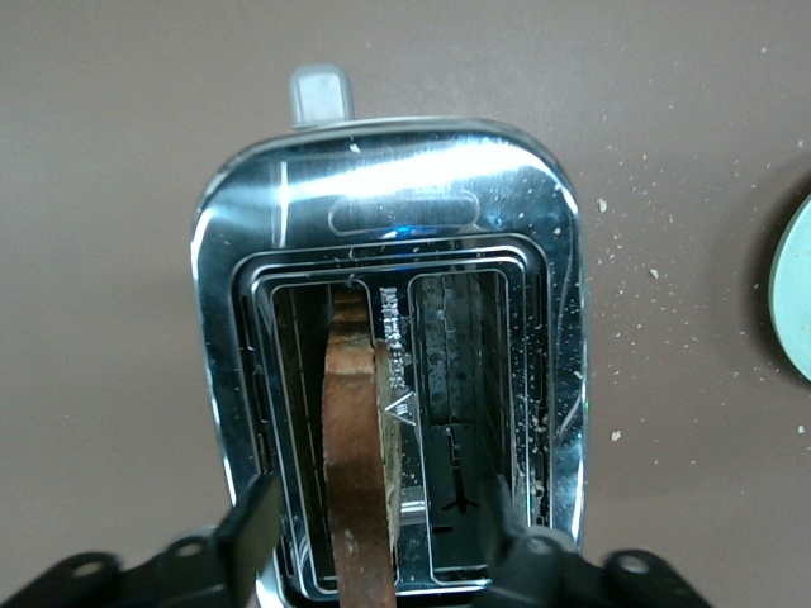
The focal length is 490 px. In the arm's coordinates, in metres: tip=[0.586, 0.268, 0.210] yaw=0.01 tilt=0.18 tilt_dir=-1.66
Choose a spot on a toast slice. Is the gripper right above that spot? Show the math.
Toast slice: at (354, 419)
Going straight down, the gripper lands at: (378, 495)
Error right in the image ≈ -0.007 m
Error up in the image ≈ 0.028 m
Image right, in the arm's axes = (cos(yaw), sin(yaw)) = (cos(0.01), sin(0.01)) = (1.000, 0.010)
Image up, in the arm's axes = (-sin(yaw), cos(yaw)) = (-0.010, 1.000)
Move = error right * image right + error up * image up = -0.007 * (1.000, 0.010) + 0.028 * (-0.010, 1.000) = (-0.007, 0.028) m
New position = tip + move = (0.586, 0.268) + (-0.007, 0.028) = (0.579, 0.296) m
Distance to move = sqrt((-0.007)^2 + 0.028^2) = 0.029 m
Lined up (within 0.02 m)? 0.029 >= 0.02, so no
